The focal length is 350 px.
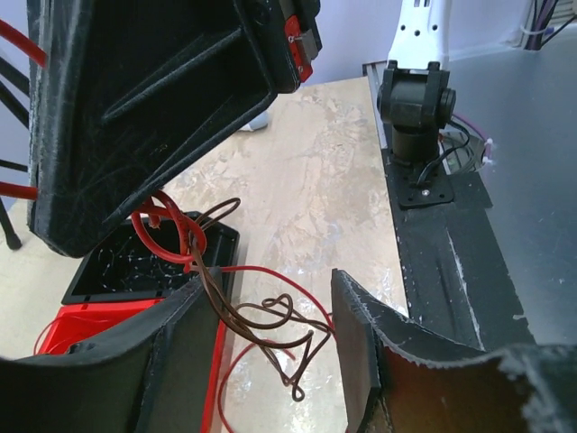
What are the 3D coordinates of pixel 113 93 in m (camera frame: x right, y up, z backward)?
(-0.047, 0.033, -0.091)

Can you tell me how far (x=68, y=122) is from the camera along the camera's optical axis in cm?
8.5

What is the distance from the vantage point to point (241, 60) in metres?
0.110

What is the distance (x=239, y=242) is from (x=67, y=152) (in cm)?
41.5

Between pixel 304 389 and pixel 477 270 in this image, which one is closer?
pixel 304 389

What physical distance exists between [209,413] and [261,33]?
36.1cm

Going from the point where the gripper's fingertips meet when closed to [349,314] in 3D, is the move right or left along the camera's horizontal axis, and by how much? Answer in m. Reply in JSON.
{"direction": "right", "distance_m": 0.024}

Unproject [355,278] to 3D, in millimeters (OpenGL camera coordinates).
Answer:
(74, -71, -426)

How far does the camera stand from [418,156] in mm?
487

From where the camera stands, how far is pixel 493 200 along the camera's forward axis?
0.445 m

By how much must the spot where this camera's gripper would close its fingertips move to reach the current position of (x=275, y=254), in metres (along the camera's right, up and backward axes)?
(-0.017, -0.023, -0.324)

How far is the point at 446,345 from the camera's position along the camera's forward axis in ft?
0.236

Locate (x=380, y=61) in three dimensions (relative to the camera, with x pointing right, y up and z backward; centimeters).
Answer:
(17.7, 32.2, -71.4)

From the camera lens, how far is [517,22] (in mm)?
636

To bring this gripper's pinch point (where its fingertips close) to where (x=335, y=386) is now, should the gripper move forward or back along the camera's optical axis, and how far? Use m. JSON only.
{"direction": "forward", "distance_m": 0.204}

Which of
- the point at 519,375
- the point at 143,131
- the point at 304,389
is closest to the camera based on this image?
the point at 519,375

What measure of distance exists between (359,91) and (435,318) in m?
0.467

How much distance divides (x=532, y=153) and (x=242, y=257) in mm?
425

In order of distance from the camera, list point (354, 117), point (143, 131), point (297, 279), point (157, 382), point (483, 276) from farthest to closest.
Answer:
point (354, 117) > point (297, 279) > point (483, 276) > point (143, 131) > point (157, 382)

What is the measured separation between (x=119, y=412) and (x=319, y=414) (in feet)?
1.067

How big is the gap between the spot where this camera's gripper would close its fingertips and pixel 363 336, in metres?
0.069

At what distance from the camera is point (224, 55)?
0.110m

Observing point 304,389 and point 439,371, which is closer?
point 439,371

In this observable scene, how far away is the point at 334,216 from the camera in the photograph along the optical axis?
1.620 ft

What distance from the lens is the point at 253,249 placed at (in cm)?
48.5

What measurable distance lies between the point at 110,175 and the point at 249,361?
0.337 metres

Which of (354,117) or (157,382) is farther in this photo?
(354,117)
